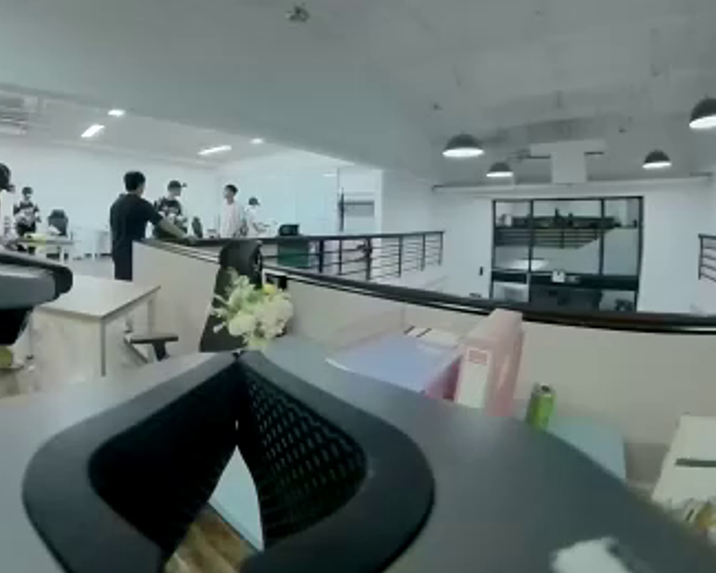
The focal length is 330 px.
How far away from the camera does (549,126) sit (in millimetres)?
5266

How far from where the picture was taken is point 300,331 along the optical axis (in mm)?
1492

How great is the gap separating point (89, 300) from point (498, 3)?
427.5 cm

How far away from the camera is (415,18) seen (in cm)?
282.1

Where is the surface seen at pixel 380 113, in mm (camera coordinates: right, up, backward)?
(416, 2333, -4281)

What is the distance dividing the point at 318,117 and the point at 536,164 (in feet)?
15.034

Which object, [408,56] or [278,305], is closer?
[278,305]

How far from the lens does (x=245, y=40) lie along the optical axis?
8.146 feet

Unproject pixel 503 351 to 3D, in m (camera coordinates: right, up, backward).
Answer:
(0.267, -0.124, -0.644)

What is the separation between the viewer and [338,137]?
383.5 centimetres

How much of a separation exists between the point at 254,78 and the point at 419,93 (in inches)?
102.12

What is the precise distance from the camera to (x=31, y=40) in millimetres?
1142

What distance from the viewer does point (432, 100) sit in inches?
177.79

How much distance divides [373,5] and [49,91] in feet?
10.150

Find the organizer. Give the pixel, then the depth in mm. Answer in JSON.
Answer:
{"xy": [496, 358], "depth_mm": 606}

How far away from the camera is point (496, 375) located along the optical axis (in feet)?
2.080

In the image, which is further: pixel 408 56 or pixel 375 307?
pixel 408 56

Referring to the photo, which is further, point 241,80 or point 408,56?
point 408,56
